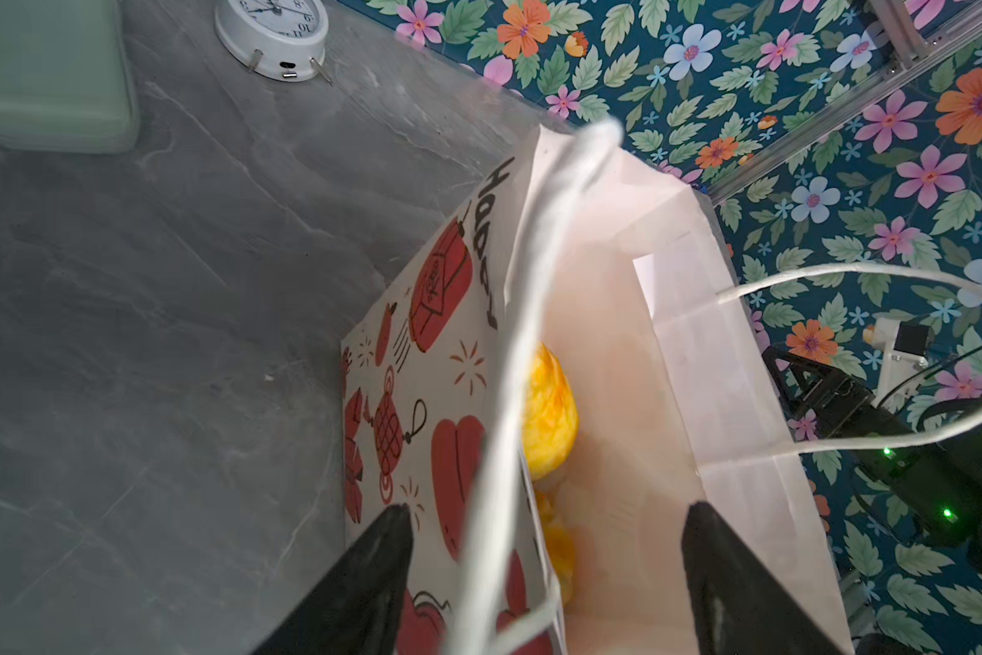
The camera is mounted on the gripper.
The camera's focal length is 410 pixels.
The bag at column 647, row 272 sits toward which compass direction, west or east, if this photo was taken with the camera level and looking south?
west
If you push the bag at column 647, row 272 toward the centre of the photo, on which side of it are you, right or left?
right
